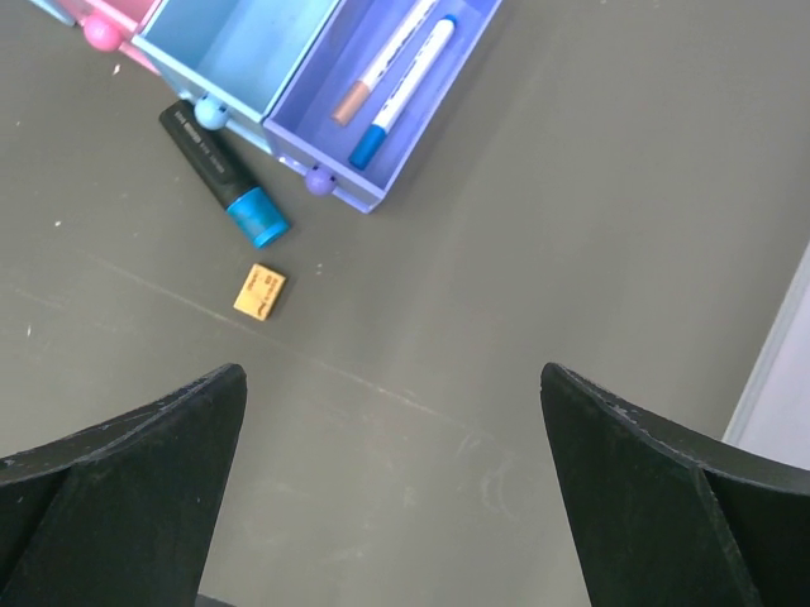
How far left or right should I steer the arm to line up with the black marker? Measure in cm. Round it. 11 cm to the left
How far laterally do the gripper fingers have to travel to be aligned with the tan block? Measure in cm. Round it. 9 cm to the left
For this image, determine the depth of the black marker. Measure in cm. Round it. 32 cm
